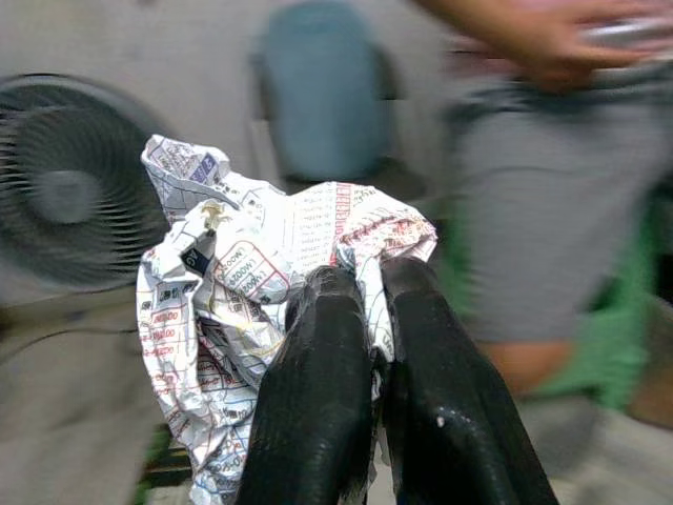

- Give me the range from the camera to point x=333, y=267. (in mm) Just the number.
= 92
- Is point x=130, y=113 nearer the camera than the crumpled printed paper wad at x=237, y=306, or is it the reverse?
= crumpled printed paper wad at x=237, y=306
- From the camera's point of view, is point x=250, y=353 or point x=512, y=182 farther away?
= point x=512, y=182
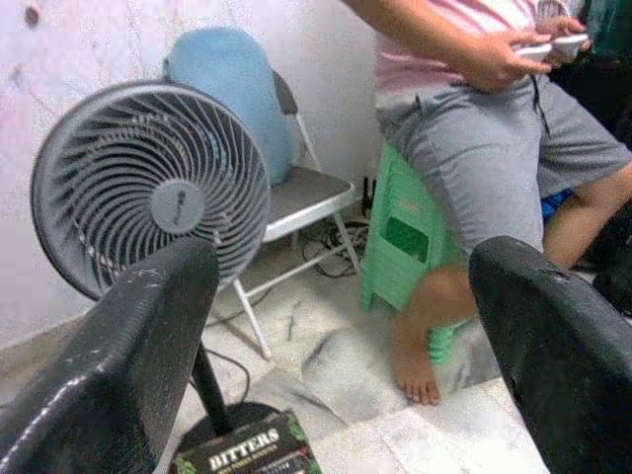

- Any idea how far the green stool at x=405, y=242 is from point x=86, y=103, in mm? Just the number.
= 803
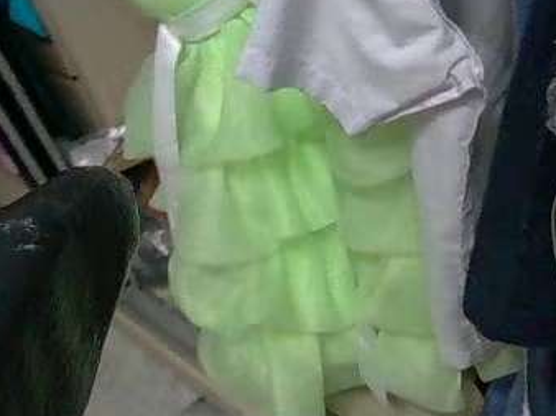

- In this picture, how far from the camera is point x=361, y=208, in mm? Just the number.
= 459
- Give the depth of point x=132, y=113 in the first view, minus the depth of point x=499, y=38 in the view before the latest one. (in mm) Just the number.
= -169
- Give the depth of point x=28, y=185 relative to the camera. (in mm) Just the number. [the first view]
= 507
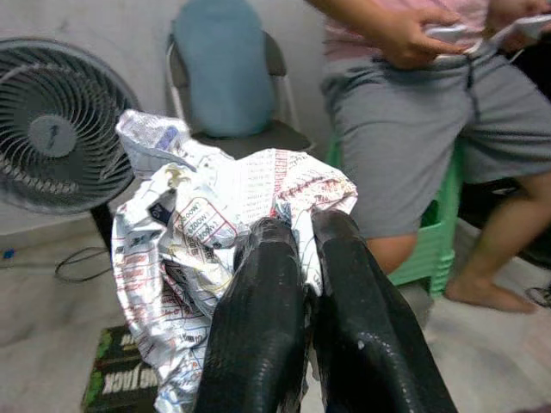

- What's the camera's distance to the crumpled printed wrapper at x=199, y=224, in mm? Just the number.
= 96
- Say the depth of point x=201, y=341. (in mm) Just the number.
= 94
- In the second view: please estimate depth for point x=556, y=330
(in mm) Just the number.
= 66
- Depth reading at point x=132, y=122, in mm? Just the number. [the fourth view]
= 118
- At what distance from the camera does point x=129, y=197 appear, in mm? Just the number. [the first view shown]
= 535
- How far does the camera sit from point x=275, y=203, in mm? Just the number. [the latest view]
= 99
